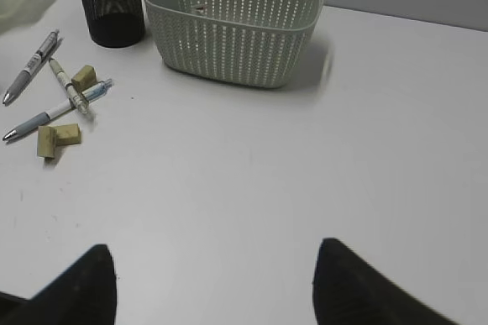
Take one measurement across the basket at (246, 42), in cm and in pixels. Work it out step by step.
Physical size ≈ 18.2 cm
Edge pixels: (156, 44), (306, 44)
Apparent size = 306 - 156 = 150 px
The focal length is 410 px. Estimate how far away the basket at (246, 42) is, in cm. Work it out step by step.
Depth = focal length · physical size / apparent size = 410 · 18.2 / 150 = 49.7 cm
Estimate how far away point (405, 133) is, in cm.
48.0
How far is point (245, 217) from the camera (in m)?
0.403
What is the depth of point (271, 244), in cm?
38.5
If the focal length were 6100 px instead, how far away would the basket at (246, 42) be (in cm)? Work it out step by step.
Depth = focal length · physical size / apparent size = 6100 · 18.2 / 150 = 740.1 cm
